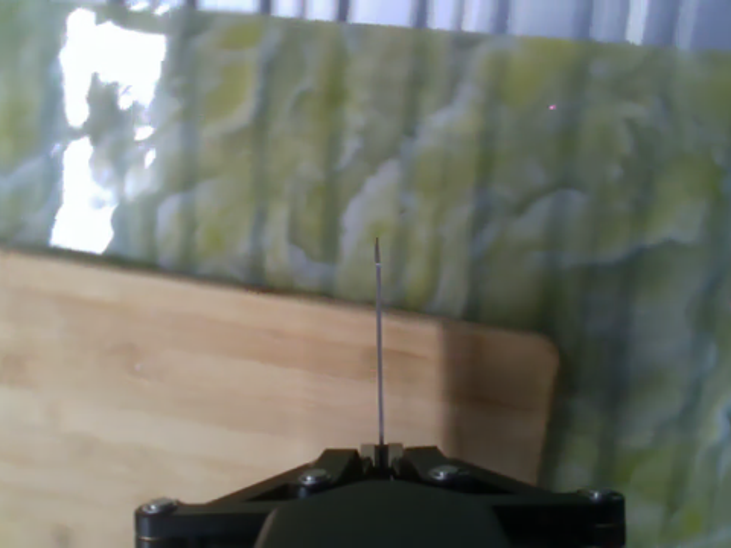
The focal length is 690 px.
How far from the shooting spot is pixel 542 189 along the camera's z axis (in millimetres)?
348

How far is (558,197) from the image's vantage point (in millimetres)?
347

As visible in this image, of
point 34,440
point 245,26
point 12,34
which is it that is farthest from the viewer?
point 34,440

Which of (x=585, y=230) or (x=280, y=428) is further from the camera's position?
(x=280, y=428)

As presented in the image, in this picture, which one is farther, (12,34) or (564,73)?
(12,34)

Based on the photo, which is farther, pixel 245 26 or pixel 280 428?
pixel 280 428

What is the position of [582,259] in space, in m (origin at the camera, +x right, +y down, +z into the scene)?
(0.112, -0.007, 0.352)

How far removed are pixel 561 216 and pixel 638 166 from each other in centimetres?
4.4

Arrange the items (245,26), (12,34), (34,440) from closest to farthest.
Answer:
(245,26)
(12,34)
(34,440)

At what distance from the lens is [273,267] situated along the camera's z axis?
381 millimetres

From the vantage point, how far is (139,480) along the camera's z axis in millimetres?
406

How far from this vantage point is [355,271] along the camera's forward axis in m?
0.37

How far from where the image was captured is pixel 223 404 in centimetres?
38.6

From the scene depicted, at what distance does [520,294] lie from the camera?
1.186 feet

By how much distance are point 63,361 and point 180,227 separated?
3.97 inches

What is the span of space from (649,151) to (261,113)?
19.9cm

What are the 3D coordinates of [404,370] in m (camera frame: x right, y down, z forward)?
(0.021, 0.051, 0.365)

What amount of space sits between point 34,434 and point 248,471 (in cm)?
12.8

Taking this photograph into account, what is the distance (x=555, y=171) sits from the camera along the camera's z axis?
34.5 centimetres

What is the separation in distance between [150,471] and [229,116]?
0.677 feet

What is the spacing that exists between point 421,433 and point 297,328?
87 mm

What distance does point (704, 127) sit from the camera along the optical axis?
1.076 ft

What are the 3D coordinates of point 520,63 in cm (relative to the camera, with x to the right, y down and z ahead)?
(7.6, -10.4, 33.6)
